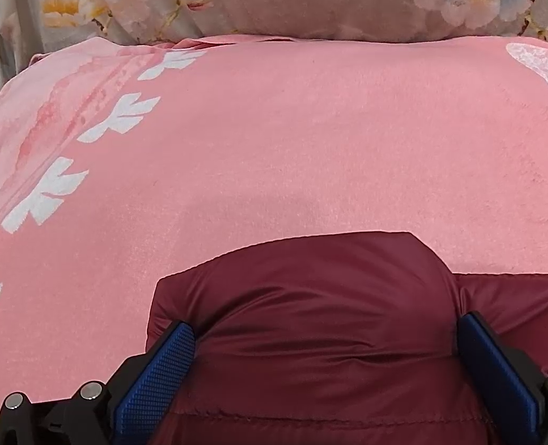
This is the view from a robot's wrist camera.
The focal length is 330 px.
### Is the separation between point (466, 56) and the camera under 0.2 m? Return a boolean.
false

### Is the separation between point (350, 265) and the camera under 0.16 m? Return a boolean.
true

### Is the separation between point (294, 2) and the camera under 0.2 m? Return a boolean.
false

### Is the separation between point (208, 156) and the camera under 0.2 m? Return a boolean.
false

